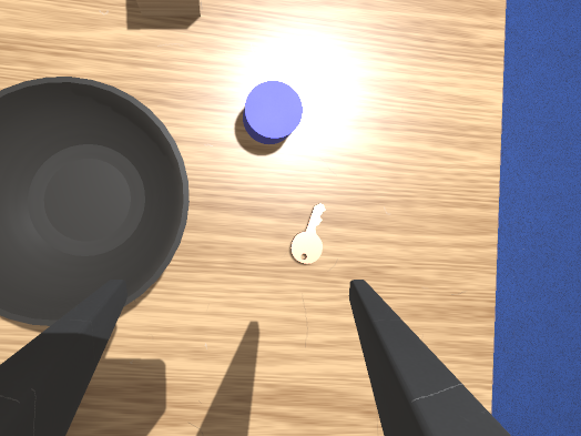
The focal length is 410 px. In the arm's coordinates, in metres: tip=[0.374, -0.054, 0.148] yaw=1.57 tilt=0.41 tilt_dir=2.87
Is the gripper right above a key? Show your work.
Key: at (308, 239)
Spot straight below the gripper: (231, 250)
Error right in the image ≈ 0.050 m
Error up in the image ≈ 0.008 m
Image right, in the arm's axes = (cos(yaw), sin(yaw)) = (cos(1.57), sin(1.57)) = (0.001, 1.000)
Image up, in the arm's axes = (-sin(yaw), cos(yaw)) = (-1.000, 0.001)
Move = error right × image right + error up × image up = 0.050 × (0.001, 1.000) + 0.008 × (-1.000, 0.001) = (-0.008, 0.050) m
Goal = tip + move = (0.374, -0.054) + (-0.008, 0.050) = (0.366, -0.004) m
Length of the move = √((-0.008)² + 0.050²) = 0.051 m
Lined up (within 0.02 m)? 0.051 ≥ 0.02, so no
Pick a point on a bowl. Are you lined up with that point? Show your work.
Bowl: at (55, 198)
Spot straight below the gripper: (231, 250)
Error right in the image ≈ -0.104 m
Error up in the image ≈ 0.034 m
Image right, in the arm's axes = (cos(yaw), sin(yaw)) = (cos(1.57), sin(1.57)) = (0.001, 1.000)
Image up, in the arm's axes = (-sin(yaw), cos(yaw)) = (-1.000, 0.001)
Move = error right × image right + error up × image up = -0.104 × (0.001, 1.000) + 0.034 × (-1.000, 0.001) = (-0.034, -0.104) m
Goal = tip + move = (0.374, -0.054) + (-0.034, -0.104) = (0.340, -0.158) m
Length of the move = √((-0.034)² + (-0.104)²) = 0.109 m
Lined up (within 0.02 m)? 0.109 ≥ 0.02, so no
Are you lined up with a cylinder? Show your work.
Cylinder: at (272, 112)
Spot straight below the gripper: (231, 250)
Error right in the image ≈ 0.023 m
Error up in the image ≈ 0.084 m
Image right, in the arm's axes = (cos(yaw), sin(yaw)) = (cos(1.57), sin(1.57)) = (0.001, 1.000)
Image up, in the arm's axes = (-sin(yaw), cos(yaw)) = (-1.000, 0.001)
Move = error right × image right + error up × image up = 0.023 × (0.001, 1.000) + 0.084 × (-1.000, 0.001) = (-0.084, 0.023) m
Goal = tip + move = (0.374, -0.054) + (-0.084, 0.023) = (0.290, -0.031) m
Length of the move = √((-0.084)² + 0.023²) = 0.087 m
Lined up (within 0.02 m)? 0.087 ≥ 0.02, so no
